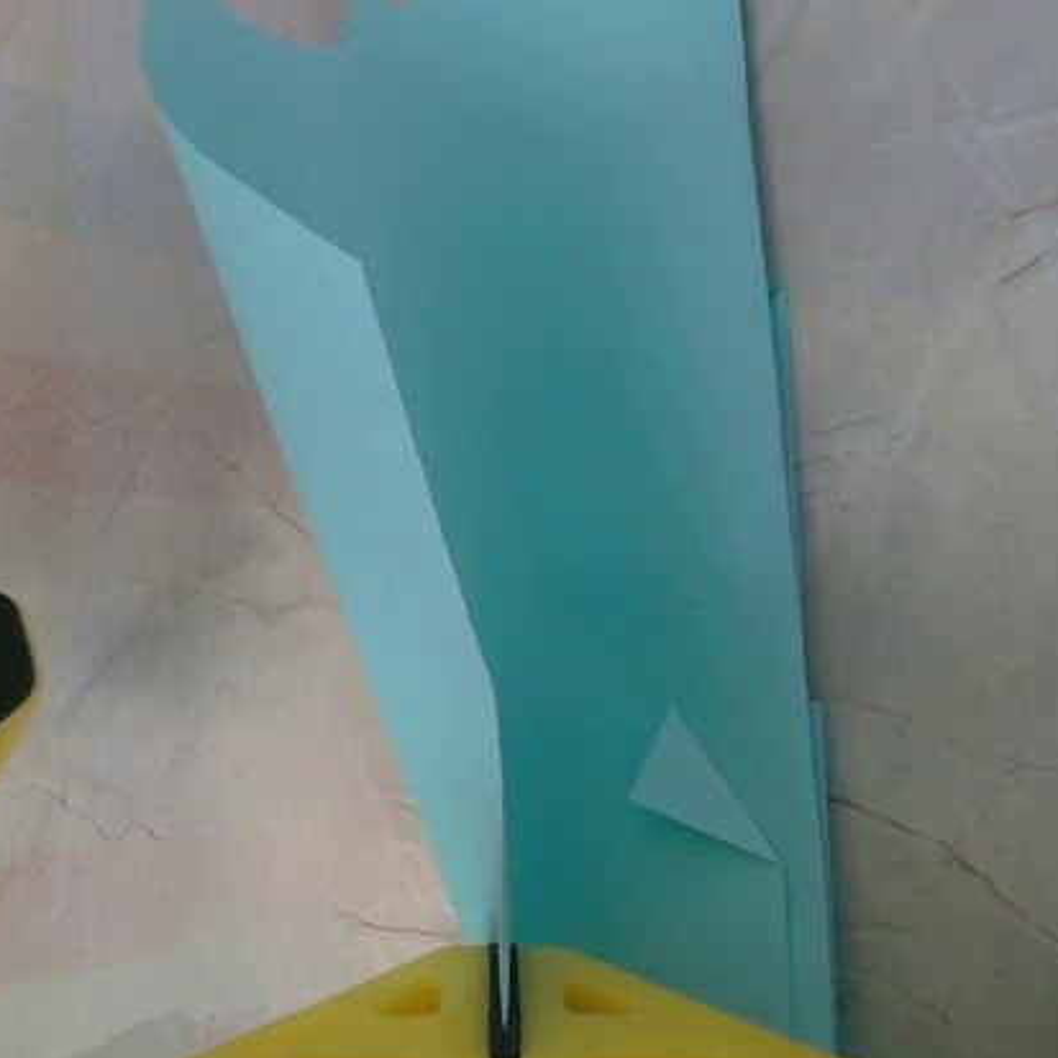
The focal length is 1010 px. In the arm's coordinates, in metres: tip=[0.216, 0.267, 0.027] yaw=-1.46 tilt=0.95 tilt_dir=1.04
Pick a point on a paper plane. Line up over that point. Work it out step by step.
Paper plane: at (580, 439)
Going straight down, the gripper lands at: (611, 966)
Offset right in the image ≈ -0.004 m
Offset up in the image ≈ 0.055 m
Image right, in the arm's axes = (cos(yaw), sin(yaw)) = (cos(-1.46), sin(-1.46)) = (0.111, -0.994)
Image up, in the arm's axes = (-sin(yaw), cos(yaw)) = (0.994, 0.111)
Move = offset right × image right + offset up × image up = -0.004 × (0.111, -0.994) + 0.055 × (0.994, 0.111) = (0.054, 0.010) m
Target = tip + move = (0.216, 0.267) + (0.054, 0.010) = (0.270, 0.277) m
Distance to move = √(0.054² + 0.010²) = 0.055 m
Lined up already (within 0.02 m)? 0.055 ≥ 0.02, so no
